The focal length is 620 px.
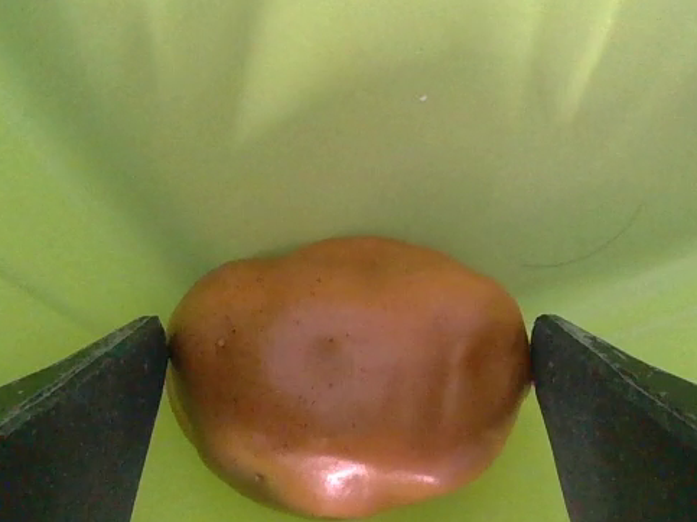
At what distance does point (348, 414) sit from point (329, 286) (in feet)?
0.094

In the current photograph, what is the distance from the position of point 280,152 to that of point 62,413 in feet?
0.277

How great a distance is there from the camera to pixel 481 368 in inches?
5.45

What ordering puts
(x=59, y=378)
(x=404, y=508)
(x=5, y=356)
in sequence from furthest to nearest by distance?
(x=404, y=508)
(x=5, y=356)
(x=59, y=378)

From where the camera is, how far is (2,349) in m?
0.132

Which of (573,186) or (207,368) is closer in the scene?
(207,368)

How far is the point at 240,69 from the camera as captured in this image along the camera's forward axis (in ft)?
0.475

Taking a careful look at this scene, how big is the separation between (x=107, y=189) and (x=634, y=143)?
0.136 metres

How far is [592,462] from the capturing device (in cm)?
11.1

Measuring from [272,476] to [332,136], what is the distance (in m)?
0.081

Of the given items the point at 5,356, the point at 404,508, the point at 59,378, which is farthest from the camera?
the point at 404,508

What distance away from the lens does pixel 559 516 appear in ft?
0.485

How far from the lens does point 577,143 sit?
0.517 ft

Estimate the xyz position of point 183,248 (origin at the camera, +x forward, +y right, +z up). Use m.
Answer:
(0.171, -0.045, 0.003)

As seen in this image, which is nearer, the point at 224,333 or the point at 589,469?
the point at 589,469

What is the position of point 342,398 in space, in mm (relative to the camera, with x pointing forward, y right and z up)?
(134, -1, -30)

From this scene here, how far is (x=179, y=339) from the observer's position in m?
0.145

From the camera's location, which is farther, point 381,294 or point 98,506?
point 381,294

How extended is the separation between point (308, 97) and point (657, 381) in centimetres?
9.7

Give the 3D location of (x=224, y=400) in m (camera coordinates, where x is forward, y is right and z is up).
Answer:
(0.138, -0.027, -0.031)

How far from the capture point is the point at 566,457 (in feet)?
0.409

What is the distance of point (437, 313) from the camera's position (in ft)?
0.458

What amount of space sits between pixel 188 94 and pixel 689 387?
12.1 cm
